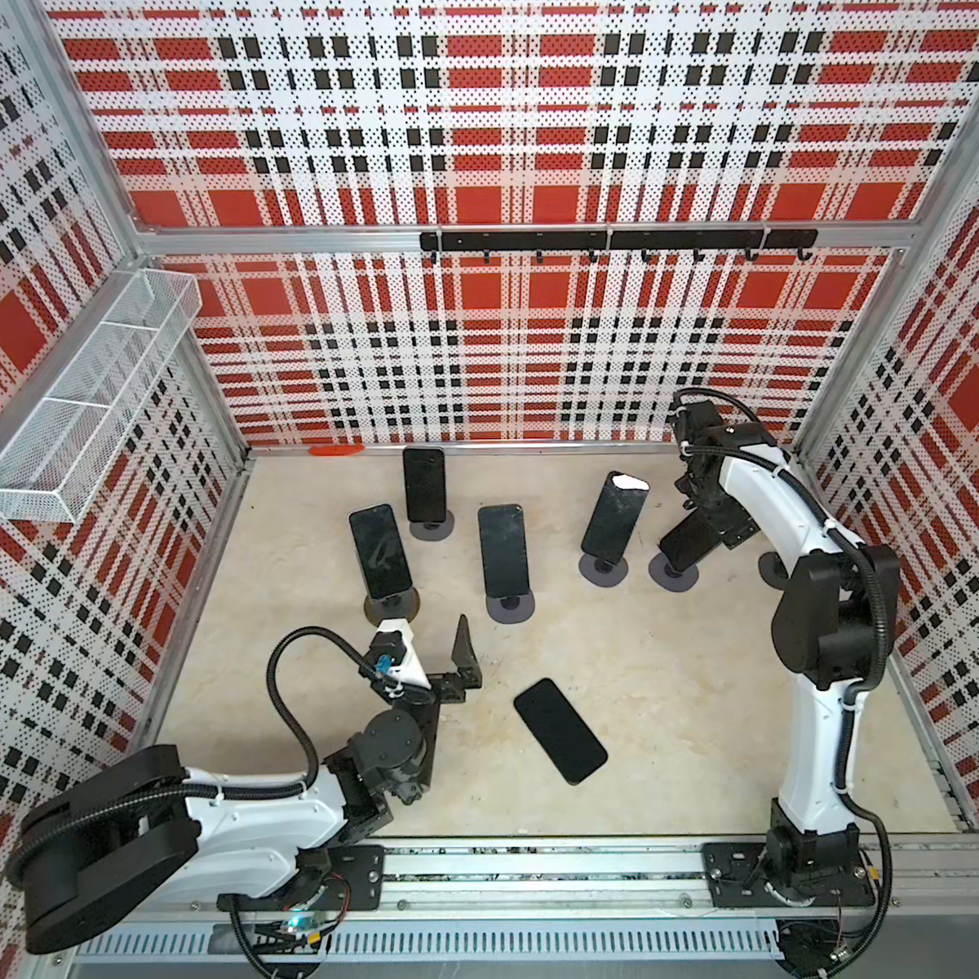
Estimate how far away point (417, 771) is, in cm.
61.5
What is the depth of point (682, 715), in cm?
89.1
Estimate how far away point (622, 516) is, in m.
0.971
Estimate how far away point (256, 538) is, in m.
1.103
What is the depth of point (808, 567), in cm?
54.9
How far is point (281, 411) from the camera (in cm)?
120.8
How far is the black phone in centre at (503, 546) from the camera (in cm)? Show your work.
Actual size: about 13.7 cm
Endpoints: (499, 503), (507, 590)
Size in the image = sqrt((507 - 499)^2 + (590 - 503)^2) = 87 px
Focal length: about 600 px
Distance = focal length * actual size / size in the image = 600 * 13.7 / 87 = 94.5 cm
